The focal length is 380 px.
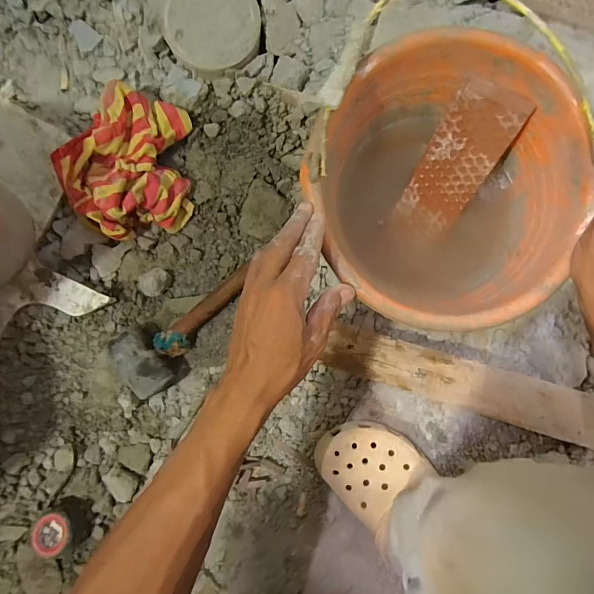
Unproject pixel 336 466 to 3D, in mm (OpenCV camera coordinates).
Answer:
(49, 207, 472)

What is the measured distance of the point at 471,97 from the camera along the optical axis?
1.263 ft

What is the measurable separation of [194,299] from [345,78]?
370mm

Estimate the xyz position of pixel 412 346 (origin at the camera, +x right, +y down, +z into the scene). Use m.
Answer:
(0.149, 0.064, 0.493)

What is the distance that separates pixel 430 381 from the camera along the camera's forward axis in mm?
479

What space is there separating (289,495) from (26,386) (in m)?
0.408

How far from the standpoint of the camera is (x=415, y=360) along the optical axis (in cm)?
48.7

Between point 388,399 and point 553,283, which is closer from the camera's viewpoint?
point 553,283

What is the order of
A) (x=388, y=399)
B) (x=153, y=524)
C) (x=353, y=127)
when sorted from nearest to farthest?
1. (x=153, y=524)
2. (x=353, y=127)
3. (x=388, y=399)

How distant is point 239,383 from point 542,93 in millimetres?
396

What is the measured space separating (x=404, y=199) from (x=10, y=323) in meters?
0.570

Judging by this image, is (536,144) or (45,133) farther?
(45,133)

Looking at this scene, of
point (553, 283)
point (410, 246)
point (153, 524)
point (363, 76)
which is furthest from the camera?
point (410, 246)

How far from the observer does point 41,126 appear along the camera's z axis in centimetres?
56.5

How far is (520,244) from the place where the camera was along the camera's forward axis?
412 millimetres

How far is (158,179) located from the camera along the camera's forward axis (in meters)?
0.532

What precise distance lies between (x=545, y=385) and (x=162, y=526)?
17.23 inches

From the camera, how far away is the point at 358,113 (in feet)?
1.299

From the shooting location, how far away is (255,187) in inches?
22.13

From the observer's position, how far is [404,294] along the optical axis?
1.667 ft

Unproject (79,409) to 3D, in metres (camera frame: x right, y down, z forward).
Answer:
(-0.318, 0.164, 0.567)

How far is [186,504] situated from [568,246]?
0.372 meters

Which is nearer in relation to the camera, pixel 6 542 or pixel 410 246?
pixel 410 246
